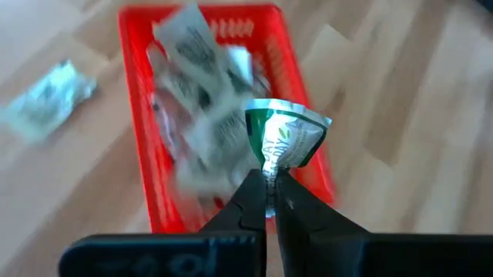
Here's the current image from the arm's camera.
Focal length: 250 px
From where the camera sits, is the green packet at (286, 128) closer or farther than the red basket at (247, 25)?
closer

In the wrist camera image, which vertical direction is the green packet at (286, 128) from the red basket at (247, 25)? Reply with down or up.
down

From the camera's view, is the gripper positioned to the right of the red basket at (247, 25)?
yep

